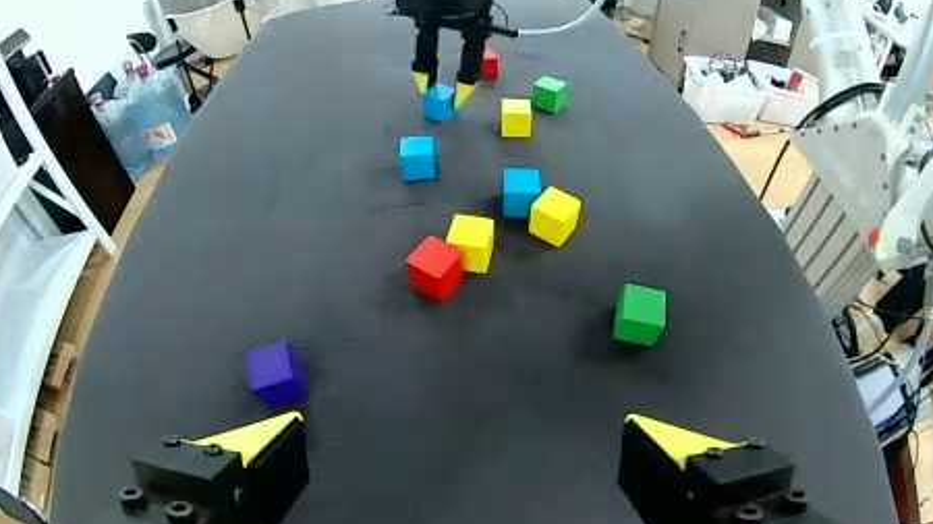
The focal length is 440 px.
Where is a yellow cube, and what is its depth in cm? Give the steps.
Pixel: (471, 233)
Opposite edges: (470, 216), (470, 272)
Apparent size = 272 - 216 = 56 px
Real size: about 4.2 cm
Depth = focal length * real size / apparent size = 440 * 4.2 / 56 = 33.0 cm
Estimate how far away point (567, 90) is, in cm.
51.0
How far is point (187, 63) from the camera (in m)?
1.808
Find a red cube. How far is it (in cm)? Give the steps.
Pixel: (434, 264)
Opposite edges: (422, 293), (449, 244)
Apparent size = sqrt((449 - 422)^2 + (293 - 244)^2) = 56 px
Real size: about 4.0 cm
Depth = focal length * real size / apparent size = 440 * 4.0 / 56 = 31.4 cm
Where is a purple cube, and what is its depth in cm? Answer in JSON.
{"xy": [278, 382], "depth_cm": 25.0}
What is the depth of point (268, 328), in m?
0.308
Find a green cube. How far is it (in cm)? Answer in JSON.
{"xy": [641, 305], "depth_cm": 27.6}
